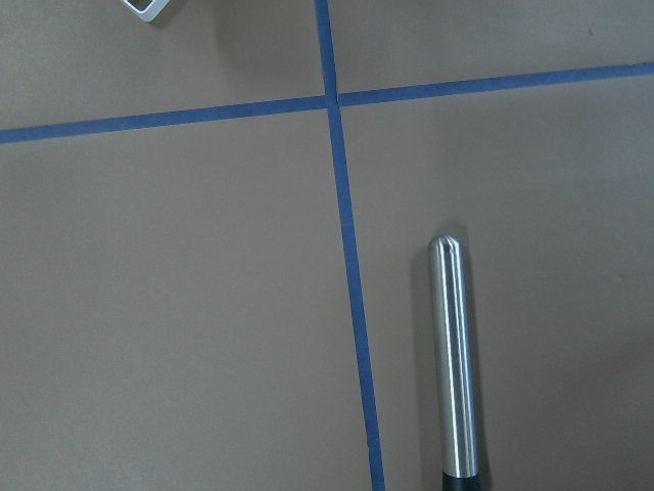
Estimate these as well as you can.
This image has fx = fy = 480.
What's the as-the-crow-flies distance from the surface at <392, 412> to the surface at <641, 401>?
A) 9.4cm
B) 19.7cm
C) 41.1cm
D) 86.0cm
B)
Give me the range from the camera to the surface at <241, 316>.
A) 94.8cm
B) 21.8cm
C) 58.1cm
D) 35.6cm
D)
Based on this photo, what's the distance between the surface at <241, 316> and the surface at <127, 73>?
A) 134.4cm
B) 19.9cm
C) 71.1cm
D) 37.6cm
B)
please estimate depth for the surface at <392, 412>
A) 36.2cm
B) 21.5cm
A)
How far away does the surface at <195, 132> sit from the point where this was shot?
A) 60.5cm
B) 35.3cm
B)
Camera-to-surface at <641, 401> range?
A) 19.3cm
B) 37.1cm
B)
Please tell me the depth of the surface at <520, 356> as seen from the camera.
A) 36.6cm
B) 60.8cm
A)
